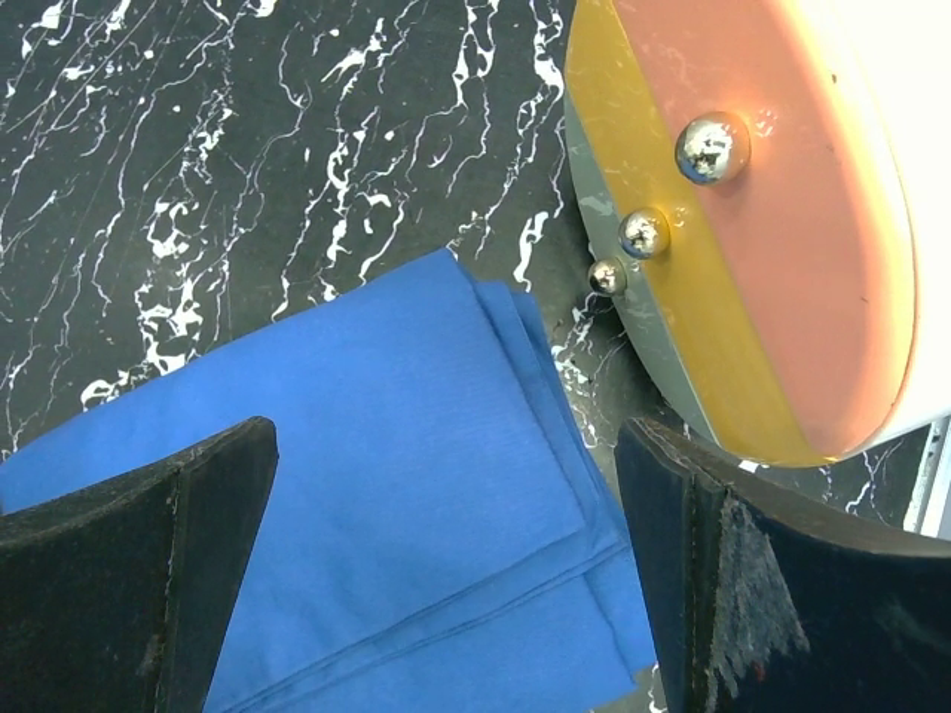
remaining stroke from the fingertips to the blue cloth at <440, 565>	27 mm
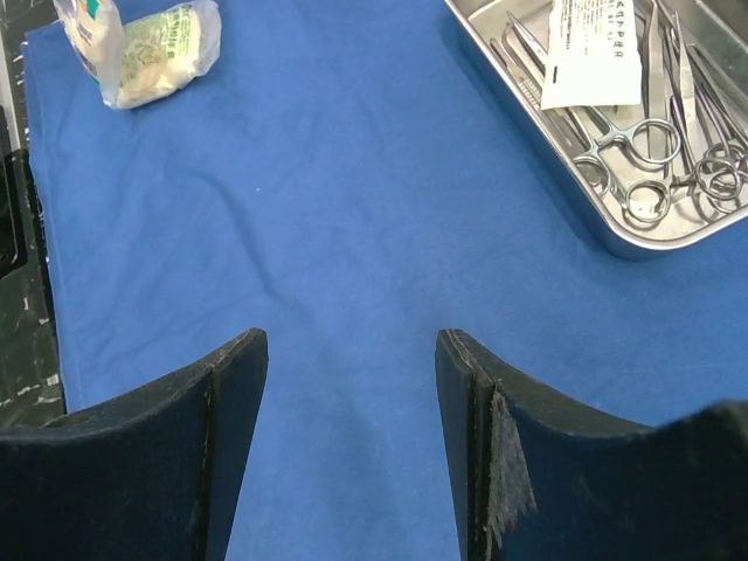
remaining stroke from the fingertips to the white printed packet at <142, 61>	302 mm
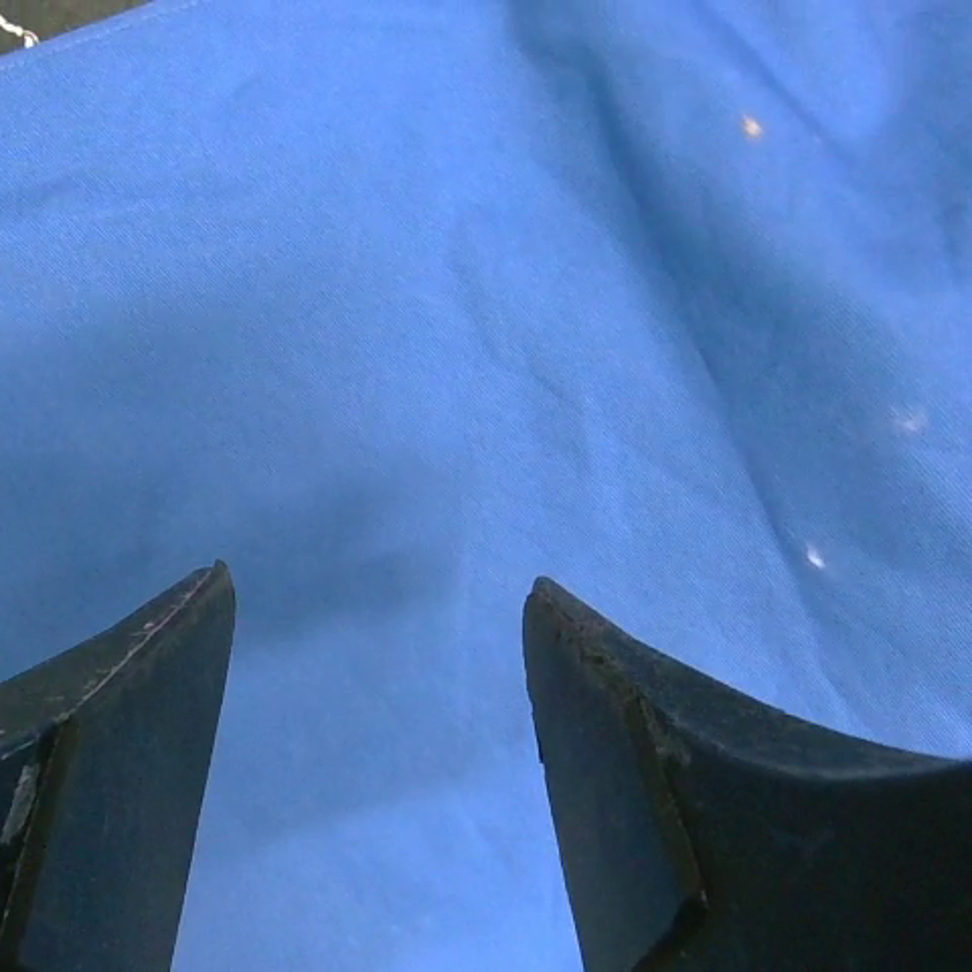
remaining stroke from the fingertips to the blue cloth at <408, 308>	76 mm
